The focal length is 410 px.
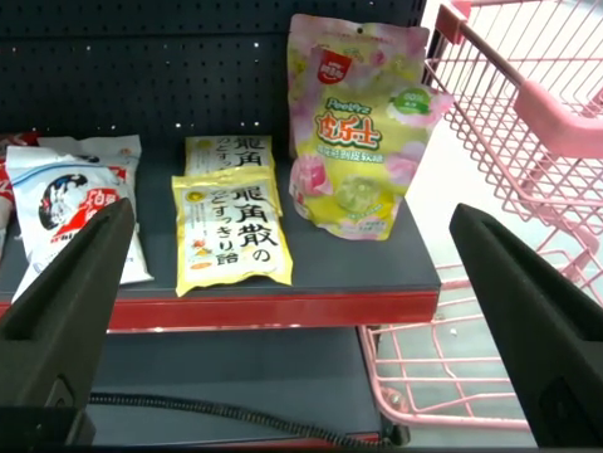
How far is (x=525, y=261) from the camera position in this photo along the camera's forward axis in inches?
4.20

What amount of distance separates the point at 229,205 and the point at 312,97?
15.8 centimetres

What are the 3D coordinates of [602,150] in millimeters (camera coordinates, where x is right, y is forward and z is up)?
(230, 340, 58)

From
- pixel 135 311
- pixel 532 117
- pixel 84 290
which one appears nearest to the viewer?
pixel 84 290

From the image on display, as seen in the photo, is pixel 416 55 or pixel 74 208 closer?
pixel 74 208

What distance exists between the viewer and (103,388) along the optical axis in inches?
28.12

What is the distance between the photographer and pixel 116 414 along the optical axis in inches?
27.26

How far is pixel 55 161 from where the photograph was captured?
18.20 inches

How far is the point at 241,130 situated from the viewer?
621 millimetres

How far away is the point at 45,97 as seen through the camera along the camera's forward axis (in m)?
0.546

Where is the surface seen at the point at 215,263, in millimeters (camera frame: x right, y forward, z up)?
(-93, 438, -40)

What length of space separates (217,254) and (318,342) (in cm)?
43.4

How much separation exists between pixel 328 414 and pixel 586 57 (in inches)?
27.40

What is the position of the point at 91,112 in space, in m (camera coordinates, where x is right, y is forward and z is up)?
(-0.303, 0.570, 0.164)

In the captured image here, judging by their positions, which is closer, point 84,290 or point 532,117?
point 84,290

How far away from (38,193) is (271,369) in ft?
1.683

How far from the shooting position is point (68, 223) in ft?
1.420

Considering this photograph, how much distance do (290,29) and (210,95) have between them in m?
0.146

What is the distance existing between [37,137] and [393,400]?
0.745 m

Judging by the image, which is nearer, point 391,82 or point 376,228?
point 391,82

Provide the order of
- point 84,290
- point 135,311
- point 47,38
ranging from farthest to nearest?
point 47,38, point 135,311, point 84,290

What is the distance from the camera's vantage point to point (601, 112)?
2.123ft

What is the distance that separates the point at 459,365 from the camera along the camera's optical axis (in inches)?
33.99
